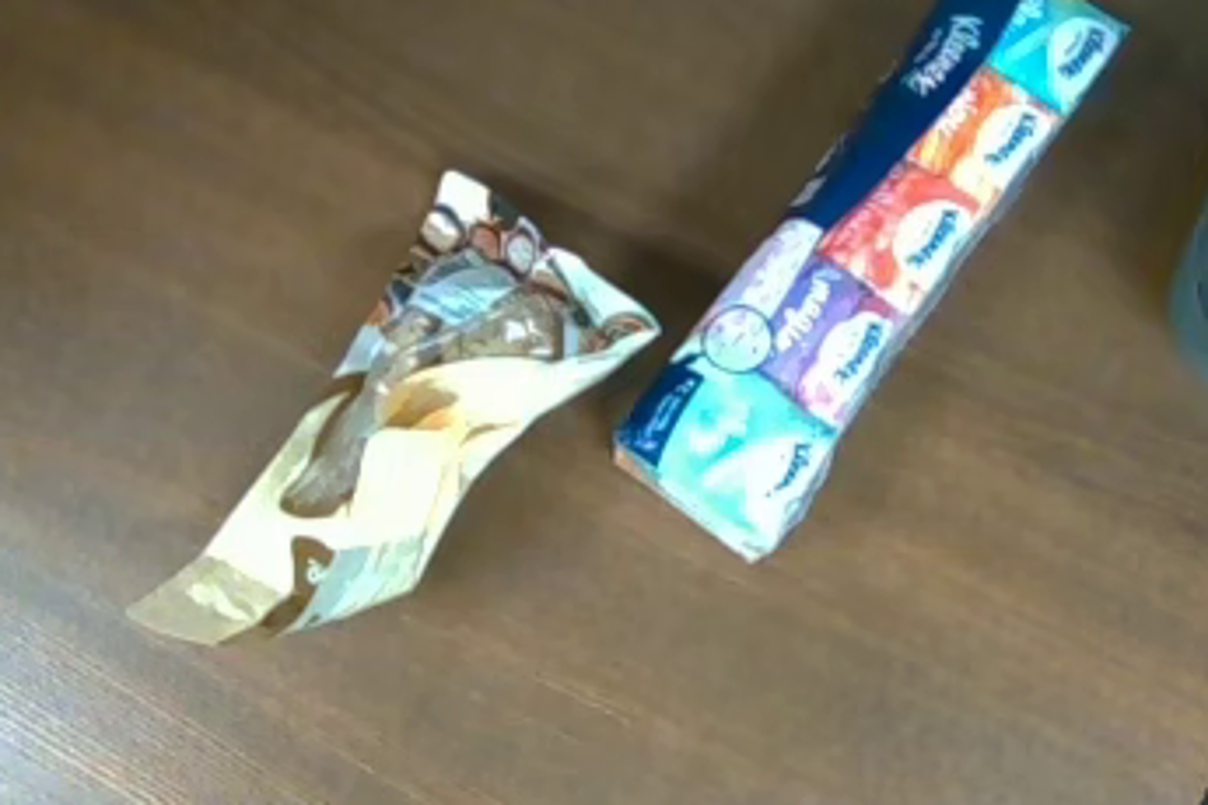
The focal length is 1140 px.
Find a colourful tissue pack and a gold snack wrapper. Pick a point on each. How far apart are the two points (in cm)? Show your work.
Colourful tissue pack: at (740, 418), depth: about 42.0 cm
Gold snack wrapper: at (498, 330), depth: about 43.2 cm
Gap across the image: about 9.6 cm
Depth gap = 43.2 - 42.0 = 1.2 cm
Straight-line distance = sqrt(gap across the image^2 + depth gap^2) = sqrt(9.6^2 + 1.2^2) = 9.7 cm
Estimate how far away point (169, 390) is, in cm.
47.6
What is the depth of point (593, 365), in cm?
43.0
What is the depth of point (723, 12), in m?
0.53
